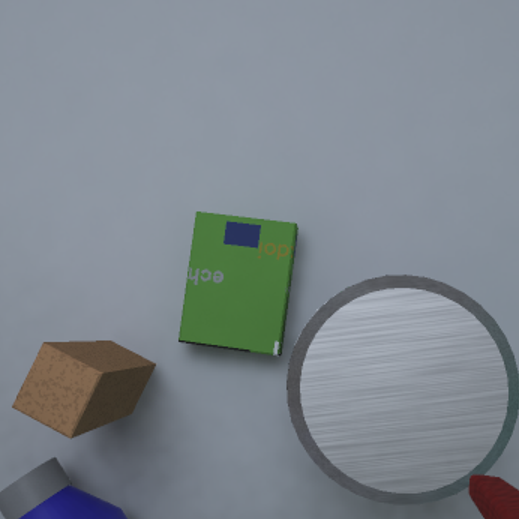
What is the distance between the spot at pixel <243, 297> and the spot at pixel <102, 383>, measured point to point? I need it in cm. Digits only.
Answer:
8.2
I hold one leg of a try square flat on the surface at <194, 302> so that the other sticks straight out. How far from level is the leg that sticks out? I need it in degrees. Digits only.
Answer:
89
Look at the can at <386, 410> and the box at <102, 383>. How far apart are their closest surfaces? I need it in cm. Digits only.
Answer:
6.3
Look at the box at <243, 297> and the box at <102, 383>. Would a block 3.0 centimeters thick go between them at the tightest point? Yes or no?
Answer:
no
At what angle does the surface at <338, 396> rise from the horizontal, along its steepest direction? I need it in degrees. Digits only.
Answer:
0
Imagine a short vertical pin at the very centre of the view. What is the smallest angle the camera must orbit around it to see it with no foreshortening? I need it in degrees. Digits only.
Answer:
83
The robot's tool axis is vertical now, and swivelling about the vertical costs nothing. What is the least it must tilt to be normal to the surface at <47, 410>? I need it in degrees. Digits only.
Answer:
0
